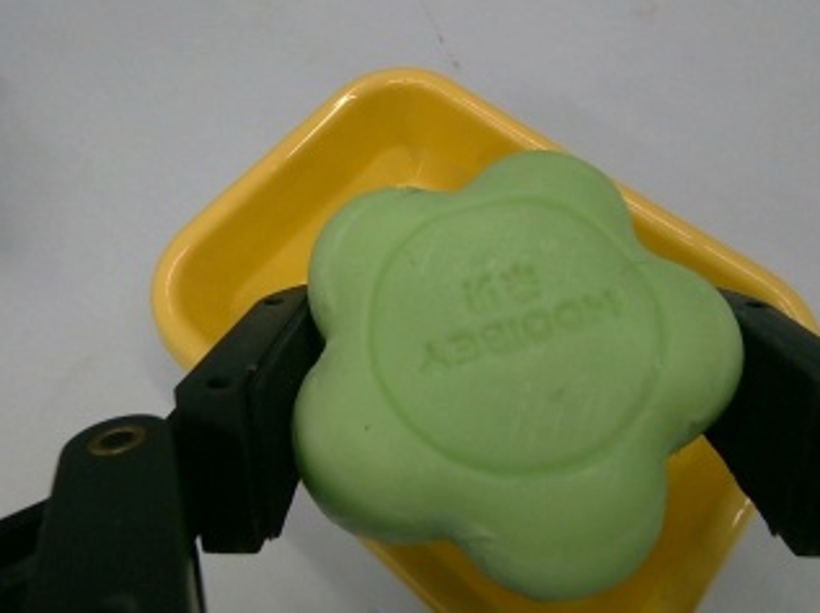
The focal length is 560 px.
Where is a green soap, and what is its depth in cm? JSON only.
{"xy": [531, 360], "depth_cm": 6.6}
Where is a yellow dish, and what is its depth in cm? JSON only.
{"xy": [402, 130], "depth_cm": 15.4}
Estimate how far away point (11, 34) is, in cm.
21.3
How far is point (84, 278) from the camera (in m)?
0.168
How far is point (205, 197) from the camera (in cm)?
17.7
